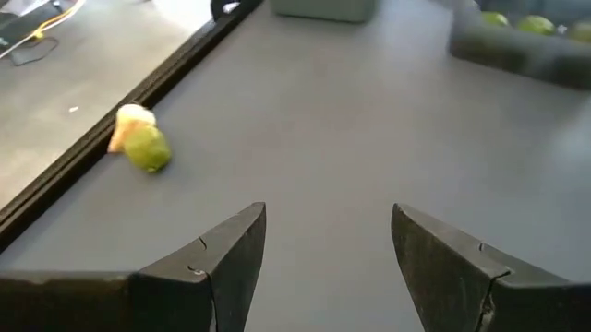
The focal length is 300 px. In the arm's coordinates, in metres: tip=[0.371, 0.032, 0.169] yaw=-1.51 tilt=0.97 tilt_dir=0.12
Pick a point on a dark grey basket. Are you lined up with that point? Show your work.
Dark grey basket: at (548, 58)
Going straight down, the gripper lands at: (331, 311)
Error right in the image ≈ 0.262 m
Error up in the image ≈ 0.248 m
Image right, in the arm's axes = (cos(yaw), sin(yaw)) = (cos(-1.51), sin(-1.51)) = (0.061, -0.998)
Image up, in the arm's axes = (-sin(yaw), cos(yaw)) = (0.998, 0.061)
Move = error right * image right + error up * image up = 0.262 * (0.061, -0.998) + 0.248 * (0.998, 0.061) = (0.263, -0.246) m
Goal = tip + move = (0.371, 0.032) + (0.263, -0.246) = (0.634, -0.214) m
Distance to move = sqrt(0.263^2 + (-0.246)^2) = 0.360 m
Lined up (within 0.02 m)? 0.360 >= 0.02, so no
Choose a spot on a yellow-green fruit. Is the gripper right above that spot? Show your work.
Yellow-green fruit: at (146, 148)
Going straight down, the gripper lands at: (331, 311)
Error right in the image ≈ -0.193 m
Error up in the image ≈ 0.164 m
Image right, in the arm's axes = (cos(yaw), sin(yaw)) = (cos(-1.51), sin(-1.51)) = (0.061, -0.998)
Image up, in the arm's axes = (-sin(yaw), cos(yaw)) = (0.998, 0.061)
Move = error right * image right + error up * image up = -0.193 * (0.061, -0.998) + 0.164 * (0.998, 0.061) = (0.152, 0.203) m
Goal = tip + move = (0.371, 0.032) + (0.152, 0.203) = (0.523, 0.235) m
Distance to move = sqrt(0.152^2 + 0.203^2) = 0.254 m
Lined up (within 0.02 m)? 0.254 >= 0.02, so no
